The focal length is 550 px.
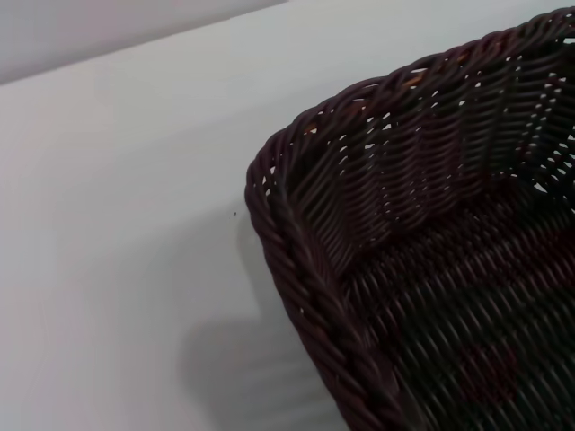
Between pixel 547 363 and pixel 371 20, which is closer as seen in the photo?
pixel 547 363

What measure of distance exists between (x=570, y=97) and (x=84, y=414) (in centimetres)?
38.5

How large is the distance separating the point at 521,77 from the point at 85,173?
0.339 meters

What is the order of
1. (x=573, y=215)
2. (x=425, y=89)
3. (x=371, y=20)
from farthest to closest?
1. (x=371, y=20)
2. (x=573, y=215)
3. (x=425, y=89)

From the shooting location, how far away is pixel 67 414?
1.160 feet

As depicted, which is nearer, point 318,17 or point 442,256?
point 442,256

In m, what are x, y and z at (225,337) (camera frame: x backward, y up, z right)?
(-0.375, -0.082, -0.038)

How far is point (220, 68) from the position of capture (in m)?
0.515

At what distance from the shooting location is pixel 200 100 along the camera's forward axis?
495 millimetres

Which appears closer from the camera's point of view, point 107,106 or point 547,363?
point 547,363

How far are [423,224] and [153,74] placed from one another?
0.285 meters

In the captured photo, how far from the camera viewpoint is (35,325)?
389mm

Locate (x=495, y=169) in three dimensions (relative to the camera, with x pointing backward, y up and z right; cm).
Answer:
(-42.2, 3.7, 16.4)

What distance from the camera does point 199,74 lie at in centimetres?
51.2

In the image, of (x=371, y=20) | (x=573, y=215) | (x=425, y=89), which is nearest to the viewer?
(x=425, y=89)

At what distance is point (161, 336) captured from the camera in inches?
14.88

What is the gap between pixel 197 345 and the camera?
0.373 meters

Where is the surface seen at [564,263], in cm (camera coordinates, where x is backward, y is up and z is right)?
(-39.6, -3.3, 20.2)

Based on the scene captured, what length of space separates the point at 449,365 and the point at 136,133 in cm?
31.5

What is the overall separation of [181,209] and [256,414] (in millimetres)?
168

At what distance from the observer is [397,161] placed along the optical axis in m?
0.355

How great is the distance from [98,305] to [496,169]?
0.313 metres

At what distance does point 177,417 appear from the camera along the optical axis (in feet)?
1.145
